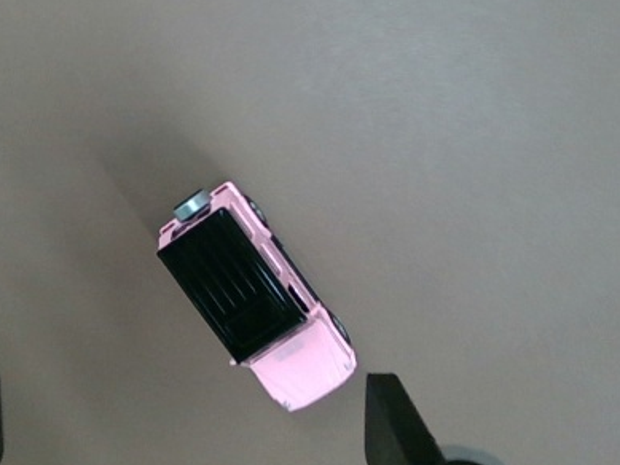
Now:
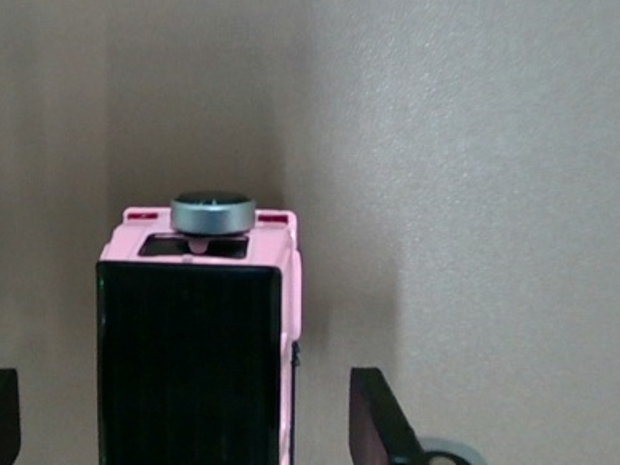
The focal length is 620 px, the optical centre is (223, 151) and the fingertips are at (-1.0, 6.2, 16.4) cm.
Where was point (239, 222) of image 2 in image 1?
[204, 199]
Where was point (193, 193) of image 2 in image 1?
[180, 203]
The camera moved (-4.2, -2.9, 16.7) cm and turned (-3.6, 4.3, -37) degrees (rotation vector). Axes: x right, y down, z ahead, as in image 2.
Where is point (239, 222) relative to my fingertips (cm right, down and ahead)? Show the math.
In image 1: (204, 199)
Lens distortion: small
With the camera's turn undone = (204, 199) rotated by (3.6, -4.3, 37) degrees = (147, 127)
Parallax in y = 127 - 222 = -95 px
Pixels from centre = 127 - 151 = -24 px
Depth = (focal length × move down - pixels from centre × move ahead) / parallax = (620 × (-2.9) - (-24) × 16.7) / (-95) = (-1798 - (-400.8)) / (-95) = -1397.2 / (-95) = 14.7 cm
Right of the camera = (x - centre x) × depth / focal length = (239 - 223) × 14.7 / 620 = 0.4 cm
Down from the camera = (y - centre y) × depth / focal length = (222 - 151) × 14.7 / 620 = 1.7 cm
Offset = (right, down, depth) - fingertips = (0.4, 1.7, 14.7) - (-1.0, 6.2, 16.4) = (1.4, -4.5, -1.7) cm
Between the fingers? no
